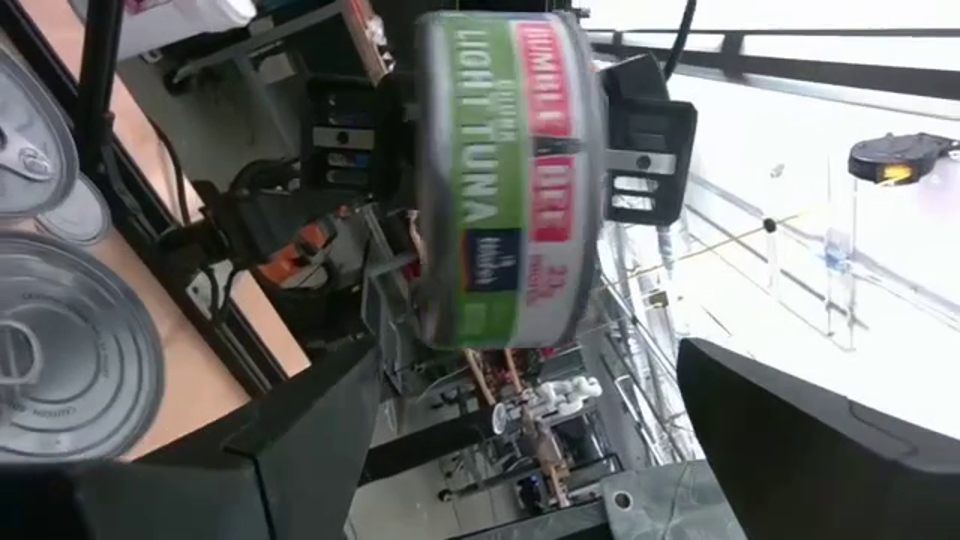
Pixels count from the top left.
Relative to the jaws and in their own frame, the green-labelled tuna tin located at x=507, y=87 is 1 centimetre to the left, 6 centimetres up and 0 centimetres forward.
